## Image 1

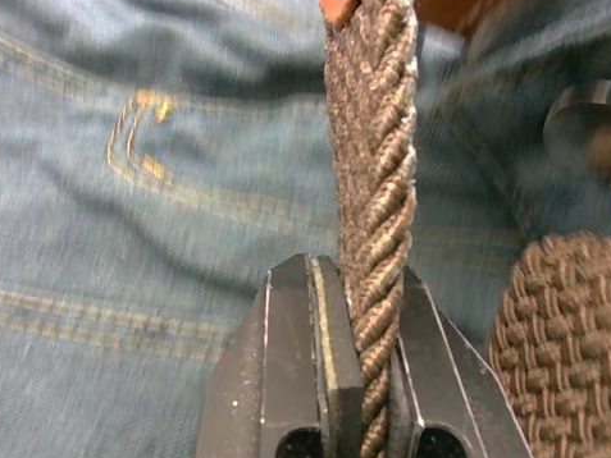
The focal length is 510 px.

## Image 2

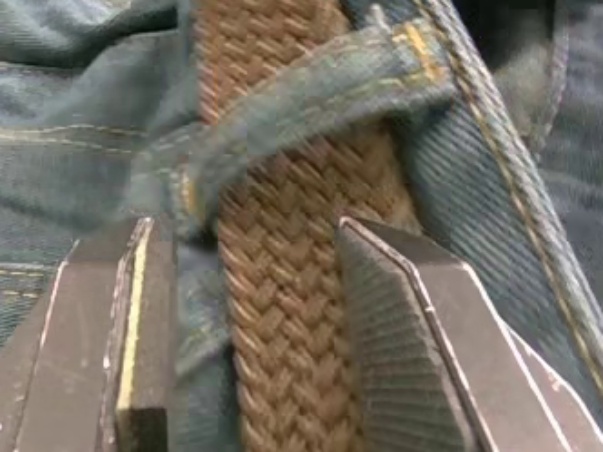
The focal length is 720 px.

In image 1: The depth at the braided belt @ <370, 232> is 6.4 centimetres.
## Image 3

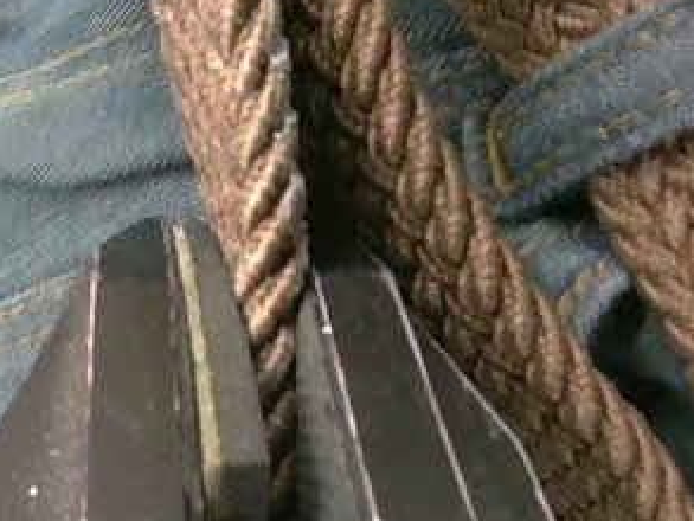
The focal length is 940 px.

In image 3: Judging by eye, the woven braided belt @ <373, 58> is 7.8 centimetres from the camera.
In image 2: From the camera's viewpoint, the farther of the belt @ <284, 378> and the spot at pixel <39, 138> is the spot at pixel <39, 138>.
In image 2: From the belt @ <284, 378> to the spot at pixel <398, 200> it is 3.6 centimetres.
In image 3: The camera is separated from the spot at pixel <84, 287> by 6.9 centimetres.
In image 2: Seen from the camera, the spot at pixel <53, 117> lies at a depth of 18.6 centimetres.
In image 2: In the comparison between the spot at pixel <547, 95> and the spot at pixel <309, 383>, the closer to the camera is the spot at pixel <309, 383>.
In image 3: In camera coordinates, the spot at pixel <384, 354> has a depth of 6.7 centimetres.
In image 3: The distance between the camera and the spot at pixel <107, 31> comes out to 16.3 centimetres.
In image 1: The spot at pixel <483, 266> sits 12.0 centimetres from the camera.
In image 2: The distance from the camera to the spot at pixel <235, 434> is 10.6 centimetres.
